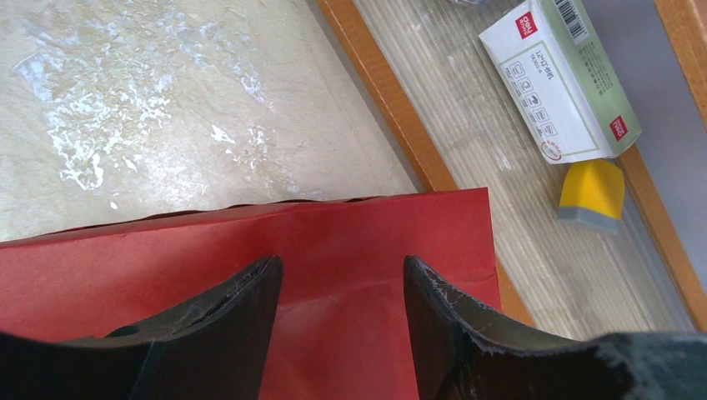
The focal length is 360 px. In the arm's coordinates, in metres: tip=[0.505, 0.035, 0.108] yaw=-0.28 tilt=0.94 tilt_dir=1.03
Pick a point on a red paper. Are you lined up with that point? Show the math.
Red paper: pixel (89, 279)
Going straight down, the gripper lands at: (336, 260)
Gap right in the image ≈ -0.090 m
Gap up in the image ≈ -0.005 m
Image right, in the arm's axes = (cos(yaw), sin(yaw)) = (cos(-0.28), sin(-0.28)) = (0.961, -0.276)
Image up, in the arm's axes = (-sin(yaw), cos(yaw)) = (0.276, 0.961)
Move = gap right × image right + gap up × image up = -0.090 × (0.961, -0.276) + (-0.005) × (0.276, 0.961) = (-0.088, 0.020) m
Target = tip + move = (0.505, 0.035) + (-0.088, 0.020) = (0.417, 0.055) m
Length of the move = √((-0.088)² + 0.020²) = 0.090 m
Lined up (within 0.02 m)? 0.090 ≥ 0.02, so no
